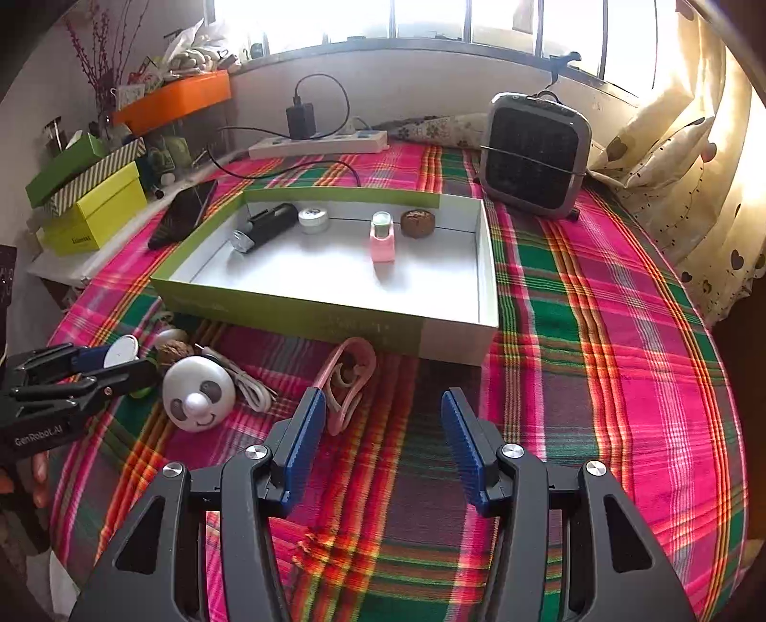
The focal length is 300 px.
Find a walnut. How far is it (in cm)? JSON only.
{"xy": [418, 222], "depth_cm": 23.1}
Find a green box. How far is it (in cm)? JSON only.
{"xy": [297, 317], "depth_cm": 16.4}
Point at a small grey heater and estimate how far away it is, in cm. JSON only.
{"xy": [534, 153], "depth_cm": 23.7}
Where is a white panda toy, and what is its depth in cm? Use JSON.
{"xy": [198, 394], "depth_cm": 13.1}
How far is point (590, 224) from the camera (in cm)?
28.8
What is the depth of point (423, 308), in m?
0.195
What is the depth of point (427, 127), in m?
0.450
